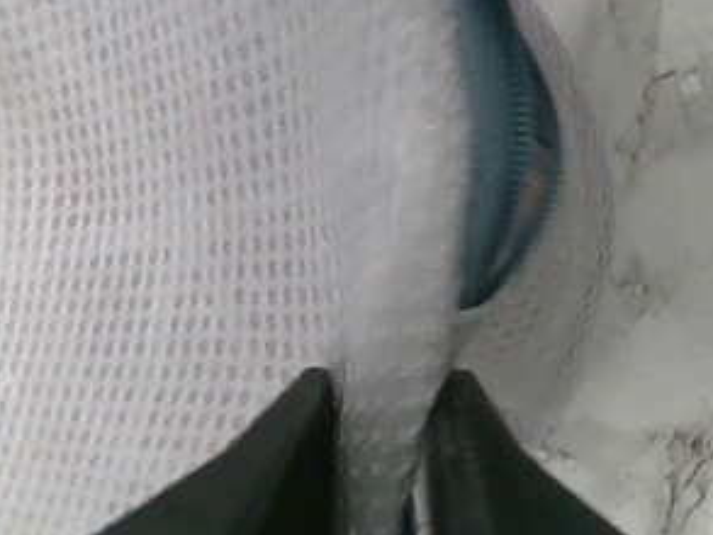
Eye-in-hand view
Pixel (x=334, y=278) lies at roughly 5.6 inches from the camera.
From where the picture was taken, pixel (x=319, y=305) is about 5.8 inches away.
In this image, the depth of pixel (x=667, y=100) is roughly 10.2 inches.
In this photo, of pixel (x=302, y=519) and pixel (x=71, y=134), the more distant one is pixel (x=71, y=134).
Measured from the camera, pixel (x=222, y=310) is 6.3 inches away.
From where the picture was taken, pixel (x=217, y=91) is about 6.0 inches away.
